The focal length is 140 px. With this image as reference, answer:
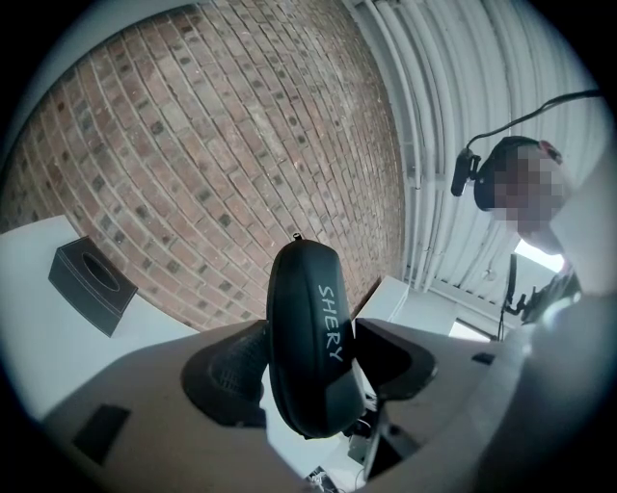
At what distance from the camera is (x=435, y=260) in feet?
4.72

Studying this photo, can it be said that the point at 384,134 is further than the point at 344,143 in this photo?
Yes

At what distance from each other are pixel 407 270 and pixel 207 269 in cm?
264.9

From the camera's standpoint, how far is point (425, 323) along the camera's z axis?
1754 mm

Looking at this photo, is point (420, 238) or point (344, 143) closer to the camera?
point (344, 143)

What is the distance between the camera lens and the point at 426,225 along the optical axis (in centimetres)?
125.5

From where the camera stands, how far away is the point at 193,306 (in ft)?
1.45

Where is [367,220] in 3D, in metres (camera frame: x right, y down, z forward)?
(0.407, -0.185, 0.969)

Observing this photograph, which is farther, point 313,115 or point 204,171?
point 313,115

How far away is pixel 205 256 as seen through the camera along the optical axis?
1.427 ft

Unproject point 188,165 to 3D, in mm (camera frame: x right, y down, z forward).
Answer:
(-357, -243, 319)

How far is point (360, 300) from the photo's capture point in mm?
1325

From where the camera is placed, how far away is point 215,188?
0.39 m

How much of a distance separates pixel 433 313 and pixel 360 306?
1.57m

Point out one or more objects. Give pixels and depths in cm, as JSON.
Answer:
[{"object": "case", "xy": [306, 319], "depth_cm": 9.6}]

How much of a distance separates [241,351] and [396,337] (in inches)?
3.57

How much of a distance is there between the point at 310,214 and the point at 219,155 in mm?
429

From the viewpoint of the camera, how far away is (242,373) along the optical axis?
0.07 metres
